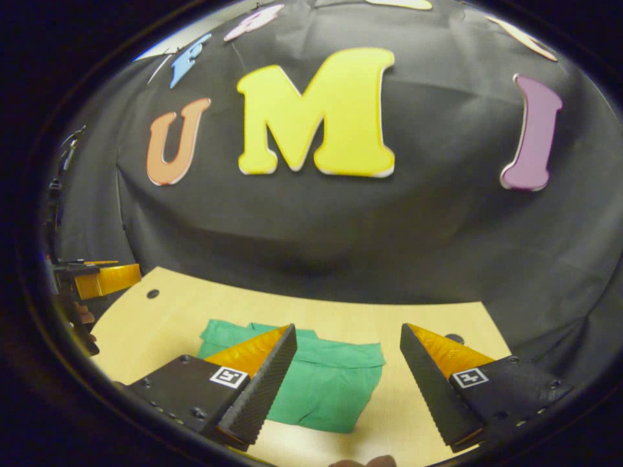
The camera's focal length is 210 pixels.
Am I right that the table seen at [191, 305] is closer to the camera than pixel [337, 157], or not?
No
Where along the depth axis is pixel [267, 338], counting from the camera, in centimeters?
About 12.1 centimeters from the camera.
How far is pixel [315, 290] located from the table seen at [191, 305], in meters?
I'd say 0.365 meters.
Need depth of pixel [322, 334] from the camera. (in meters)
That's 0.405 meters.
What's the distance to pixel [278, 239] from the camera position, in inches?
19.6 inches.
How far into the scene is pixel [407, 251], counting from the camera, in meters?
0.420 meters, roughly.
